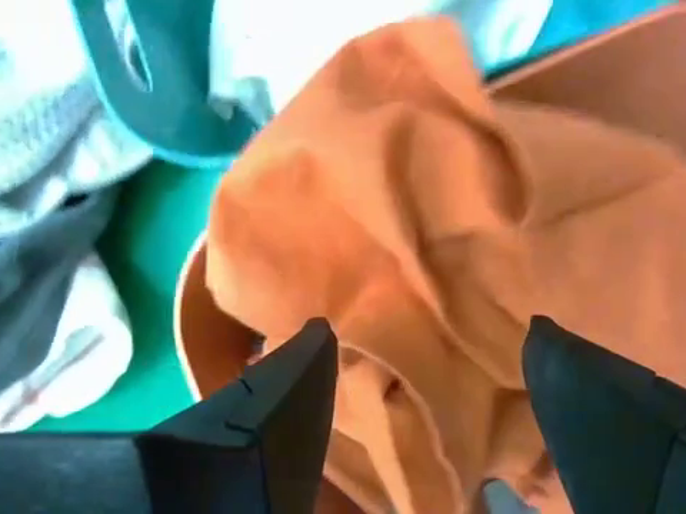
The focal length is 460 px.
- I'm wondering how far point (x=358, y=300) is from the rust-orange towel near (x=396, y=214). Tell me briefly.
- roughly 3.1 cm
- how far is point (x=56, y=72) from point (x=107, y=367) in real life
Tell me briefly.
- Around 16.5 cm.
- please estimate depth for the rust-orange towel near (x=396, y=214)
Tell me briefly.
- About 13.7 cm from the camera.
